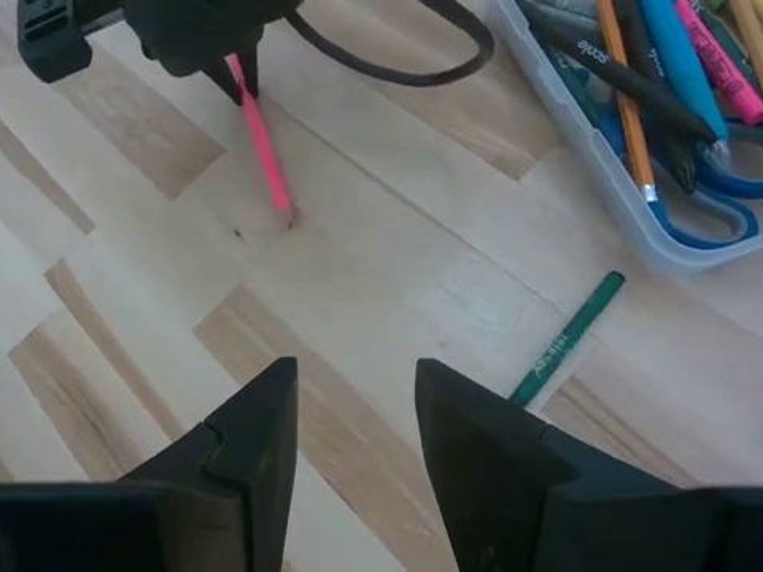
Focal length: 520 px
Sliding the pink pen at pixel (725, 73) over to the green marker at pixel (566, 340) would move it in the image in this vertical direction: down.
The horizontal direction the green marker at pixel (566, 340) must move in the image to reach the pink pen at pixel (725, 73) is right.
